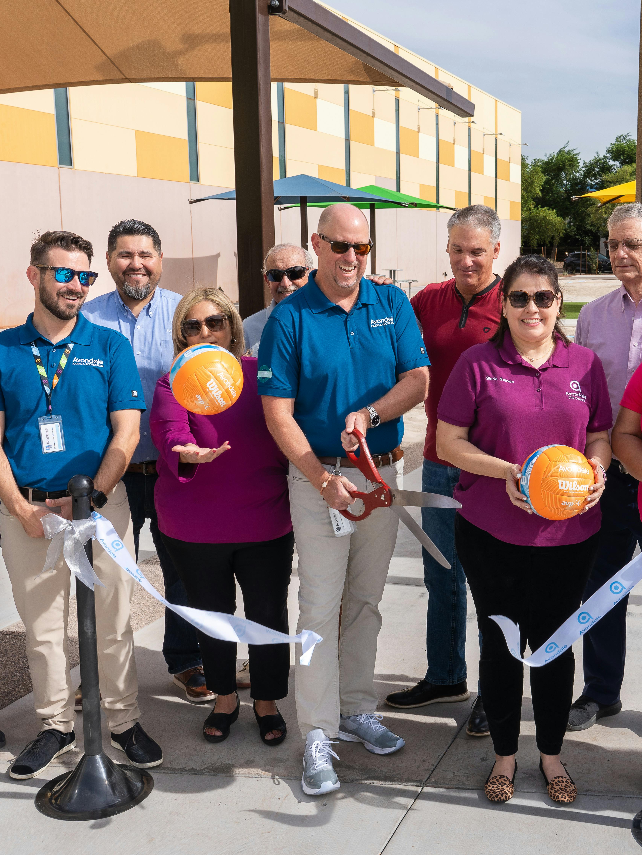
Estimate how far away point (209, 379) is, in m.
3.125
